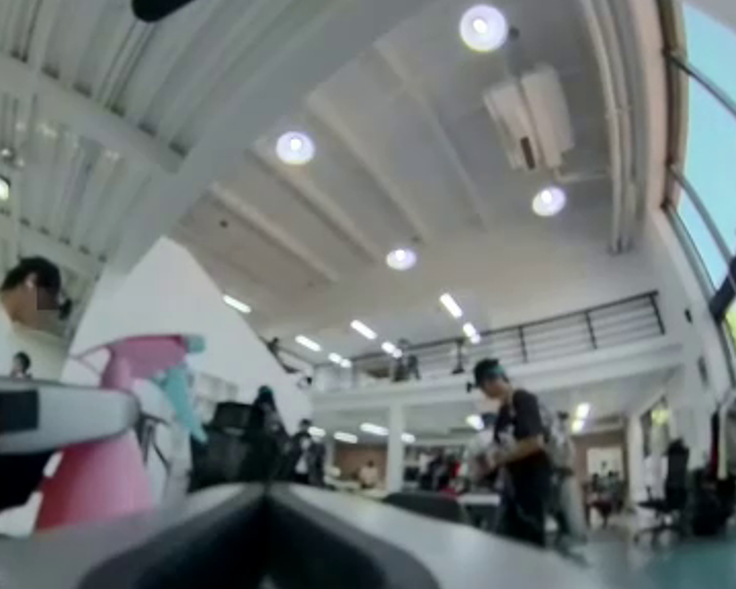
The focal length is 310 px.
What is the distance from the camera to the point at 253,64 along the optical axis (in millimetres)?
1312

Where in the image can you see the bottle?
[101,481]

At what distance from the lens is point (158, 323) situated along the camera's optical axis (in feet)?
10.19

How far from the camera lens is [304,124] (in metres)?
4.95

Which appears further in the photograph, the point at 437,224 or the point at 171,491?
the point at 437,224

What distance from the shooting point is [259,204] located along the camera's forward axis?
630.6cm

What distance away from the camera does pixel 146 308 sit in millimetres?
2978

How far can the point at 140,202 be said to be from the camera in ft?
6.32

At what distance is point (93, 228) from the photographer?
82.65 inches

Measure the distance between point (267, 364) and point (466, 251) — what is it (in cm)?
491.9

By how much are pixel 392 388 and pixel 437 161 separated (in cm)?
457.9

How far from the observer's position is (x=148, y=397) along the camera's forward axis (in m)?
2.80

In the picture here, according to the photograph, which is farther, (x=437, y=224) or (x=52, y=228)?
(x=437, y=224)

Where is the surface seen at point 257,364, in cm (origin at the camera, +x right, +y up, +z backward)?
(-181.3, -116.4, -479.5)

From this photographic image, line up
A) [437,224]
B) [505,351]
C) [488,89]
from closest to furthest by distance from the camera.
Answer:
[488,89] → [505,351] → [437,224]

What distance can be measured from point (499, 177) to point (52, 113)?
6.58 m

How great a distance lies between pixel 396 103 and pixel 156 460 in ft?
18.84

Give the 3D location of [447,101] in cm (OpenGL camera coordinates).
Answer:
(139.4, 302.5, -471.4)
